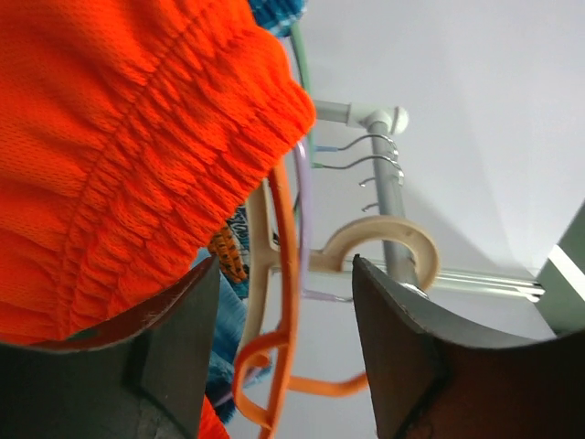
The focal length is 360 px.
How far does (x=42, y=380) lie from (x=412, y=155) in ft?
1.850

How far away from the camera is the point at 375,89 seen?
49.8 centimetres

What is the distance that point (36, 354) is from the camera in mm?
42

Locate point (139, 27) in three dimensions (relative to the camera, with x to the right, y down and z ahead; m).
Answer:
(-0.046, -0.058, 0.107)

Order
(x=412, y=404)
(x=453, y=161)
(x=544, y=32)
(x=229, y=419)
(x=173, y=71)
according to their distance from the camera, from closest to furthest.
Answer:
(x=412, y=404)
(x=173, y=71)
(x=229, y=419)
(x=544, y=32)
(x=453, y=161)

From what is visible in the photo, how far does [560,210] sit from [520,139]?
6.38 inches

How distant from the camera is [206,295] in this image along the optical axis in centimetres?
12.5

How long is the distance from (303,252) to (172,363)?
109 millimetres

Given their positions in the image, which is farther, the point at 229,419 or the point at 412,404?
the point at 229,419

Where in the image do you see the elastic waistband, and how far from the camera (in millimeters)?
(120, 155), 119 millimeters

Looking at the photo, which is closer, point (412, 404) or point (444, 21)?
point (412, 404)

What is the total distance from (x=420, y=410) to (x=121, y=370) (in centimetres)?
6.1

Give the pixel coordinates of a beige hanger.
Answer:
(386, 226)

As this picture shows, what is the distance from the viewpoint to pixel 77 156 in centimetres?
11.9

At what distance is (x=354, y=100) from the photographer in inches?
20.05

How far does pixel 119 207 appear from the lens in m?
0.123

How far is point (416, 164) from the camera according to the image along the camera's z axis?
22.00 inches

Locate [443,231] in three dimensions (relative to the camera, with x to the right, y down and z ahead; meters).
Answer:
(0.270, 0.020, 0.630)

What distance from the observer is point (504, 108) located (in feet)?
1.632
